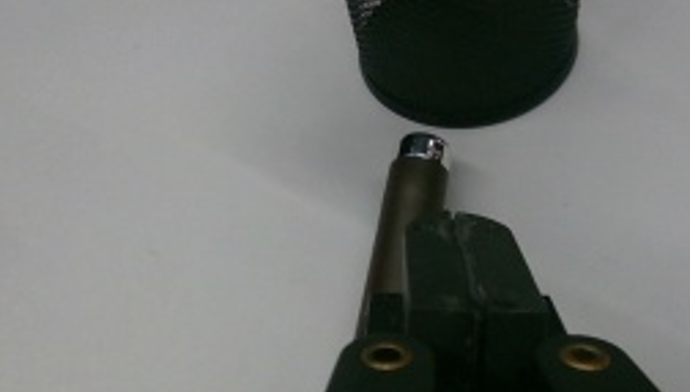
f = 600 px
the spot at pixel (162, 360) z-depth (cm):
18.4
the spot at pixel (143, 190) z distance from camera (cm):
22.5
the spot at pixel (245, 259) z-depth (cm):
19.8
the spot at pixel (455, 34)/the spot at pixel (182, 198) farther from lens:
spot at pixel (182, 198)
